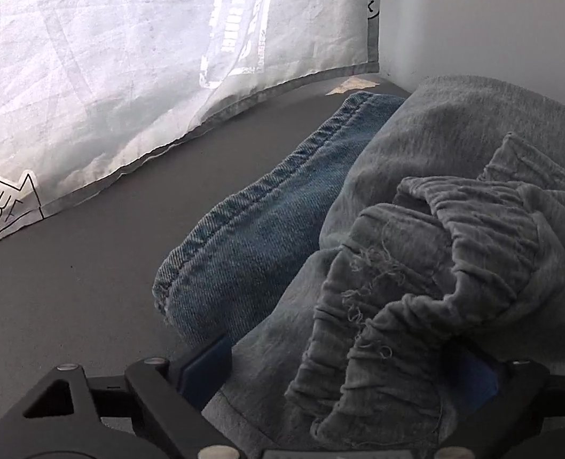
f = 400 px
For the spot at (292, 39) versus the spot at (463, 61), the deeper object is the spot at (292, 39).
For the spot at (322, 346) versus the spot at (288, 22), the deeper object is the spot at (288, 22).
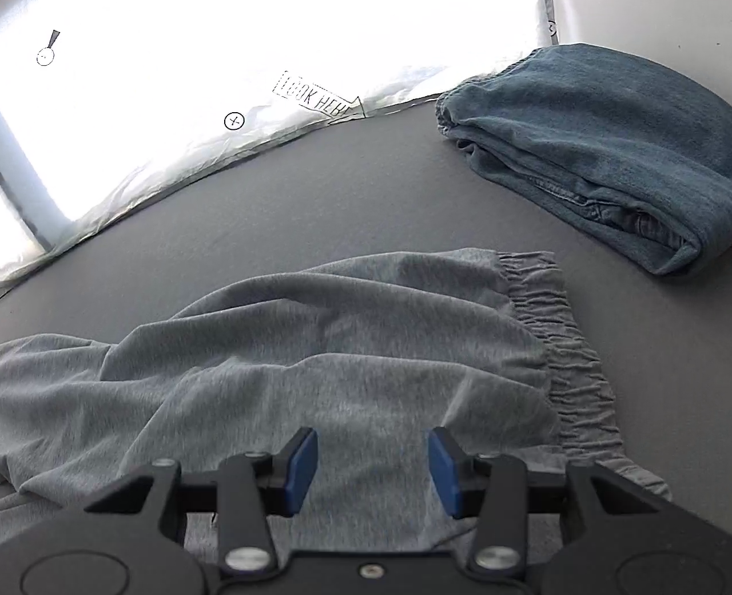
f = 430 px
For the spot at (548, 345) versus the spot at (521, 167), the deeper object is the spot at (521, 167).
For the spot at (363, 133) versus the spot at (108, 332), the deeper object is the spot at (363, 133).
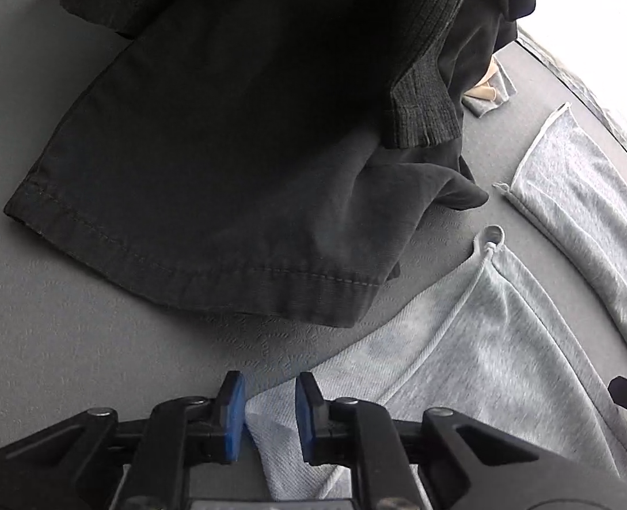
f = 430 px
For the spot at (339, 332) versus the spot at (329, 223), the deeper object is the spot at (339, 332).
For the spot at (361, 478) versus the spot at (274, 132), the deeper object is the spot at (274, 132).
